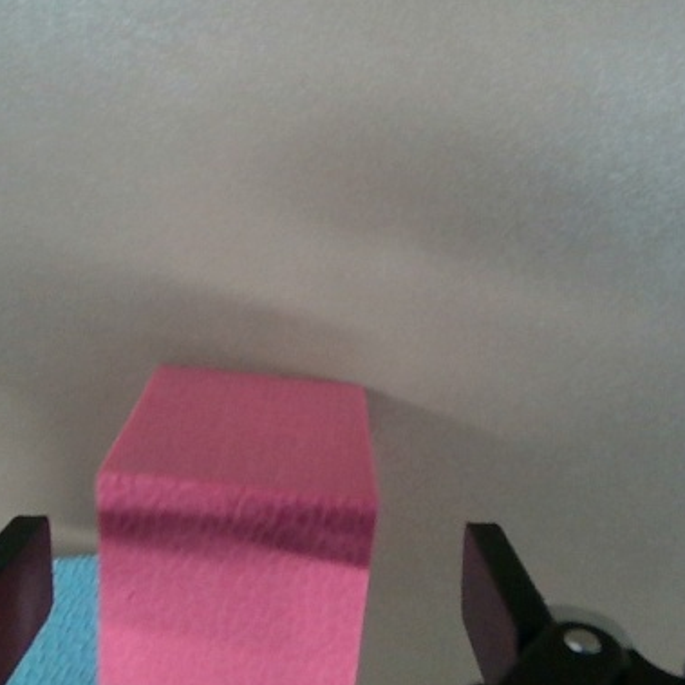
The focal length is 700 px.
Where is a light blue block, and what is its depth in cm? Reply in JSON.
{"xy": [53, 647], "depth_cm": 18.6}
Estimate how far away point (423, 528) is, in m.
0.214
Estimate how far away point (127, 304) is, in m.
0.195
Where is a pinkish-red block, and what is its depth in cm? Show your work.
Pixel: (239, 548)
Opposite edges: (97, 525), (370, 554)
Apparent size = sqrt((370 - 97)^2 + (554 - 525)^2) = 275 px
Physical size: about 5.9 cm
Distance from the camera = focal length * physical size / apparent size = 700 * 5.9 / 275 = 15.0 cm
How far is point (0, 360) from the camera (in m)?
0.202
